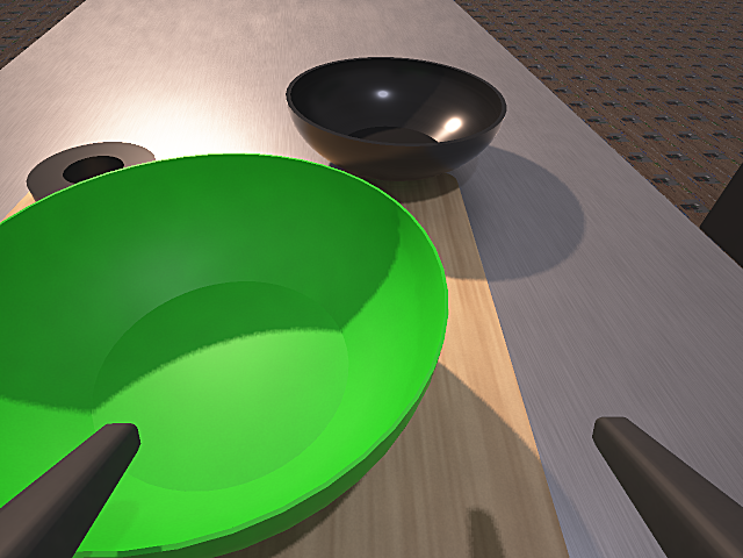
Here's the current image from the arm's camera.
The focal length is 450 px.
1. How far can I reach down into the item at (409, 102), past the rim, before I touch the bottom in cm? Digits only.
3.9
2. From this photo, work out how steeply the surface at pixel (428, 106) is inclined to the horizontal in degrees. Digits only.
44
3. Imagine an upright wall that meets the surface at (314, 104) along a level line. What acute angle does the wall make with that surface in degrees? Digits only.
34
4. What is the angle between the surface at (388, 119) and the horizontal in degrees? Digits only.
33
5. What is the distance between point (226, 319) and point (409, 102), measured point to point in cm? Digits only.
22.9
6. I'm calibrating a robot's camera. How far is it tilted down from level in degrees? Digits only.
44
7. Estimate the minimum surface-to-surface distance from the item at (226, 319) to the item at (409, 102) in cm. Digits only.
4.4
